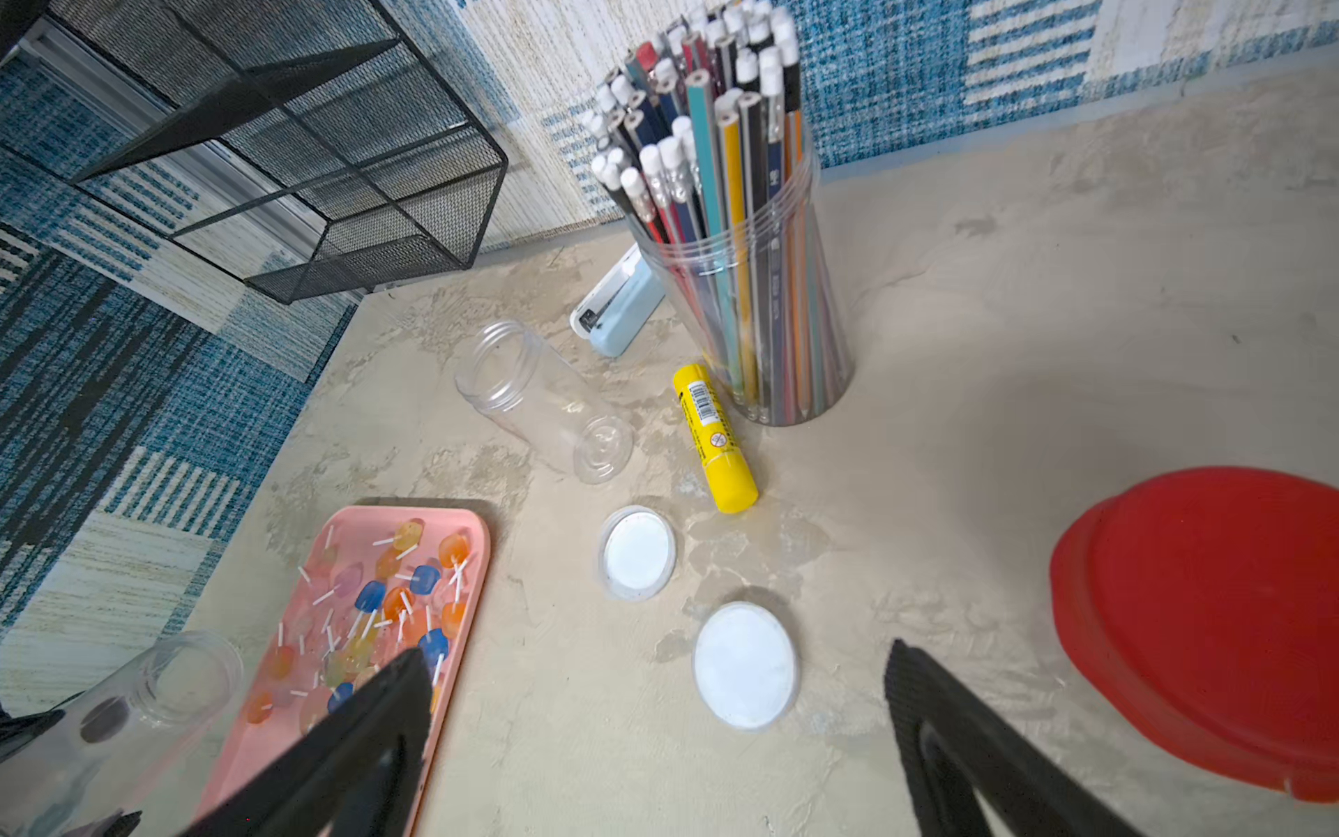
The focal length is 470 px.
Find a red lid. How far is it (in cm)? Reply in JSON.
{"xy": [1192, 568], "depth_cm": 12.1}
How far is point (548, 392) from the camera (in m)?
0.274
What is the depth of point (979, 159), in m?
0.322
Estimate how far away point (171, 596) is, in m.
0.550
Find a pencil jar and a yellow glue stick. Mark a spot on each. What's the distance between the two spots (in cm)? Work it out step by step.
Pencil jar: pixel (746, 283), depth ≈ 20.6 cm
Yellow glue stick: pixel (718, 448), depth ≈ 28.5 cm
Difference in the image plane ≈ 7.3 cm
Depth difference = 28.5 − 20.6 = 7.9 cm
Distance = √(difference in the image plane² + depth difference²) = √(7.3² + 7.9²) = 10.8 cm
